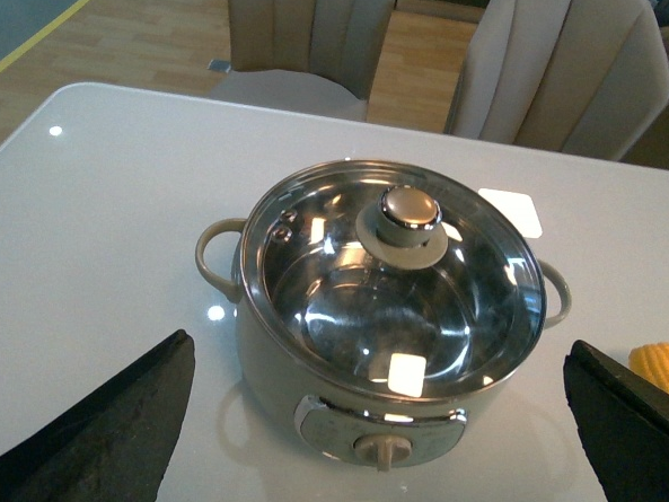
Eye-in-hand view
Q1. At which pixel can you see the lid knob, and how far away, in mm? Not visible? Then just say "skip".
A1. (411, 211), 305 millimetres

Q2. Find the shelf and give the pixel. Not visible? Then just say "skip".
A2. skip

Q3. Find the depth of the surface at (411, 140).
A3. approx. 742 millimetres

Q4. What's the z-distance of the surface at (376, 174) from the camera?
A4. approx. 423 millimetres

